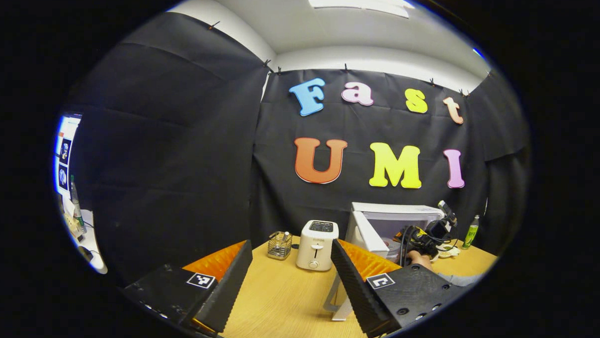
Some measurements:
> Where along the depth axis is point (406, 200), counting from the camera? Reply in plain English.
Point (406, 200) lies at roughly 0.731 metres from the camera.
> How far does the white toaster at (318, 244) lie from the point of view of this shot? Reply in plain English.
The image puts the white toaster at (318, 244) at a depth of 0.421 metres.
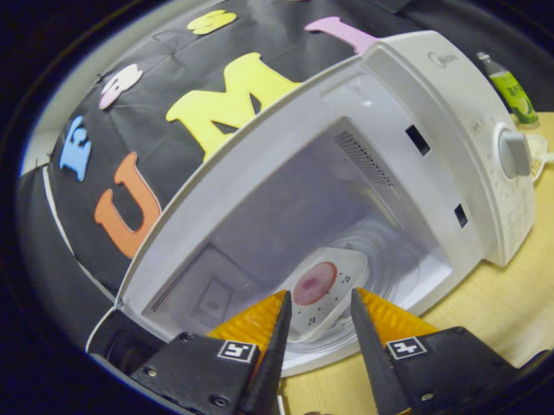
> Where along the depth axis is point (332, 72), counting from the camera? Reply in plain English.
Point (332, 72) lies at roughly 0.110 metres from the camera.
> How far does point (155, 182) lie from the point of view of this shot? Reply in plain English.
The image puts point (155, 182) at a depth of 0.524 metres.
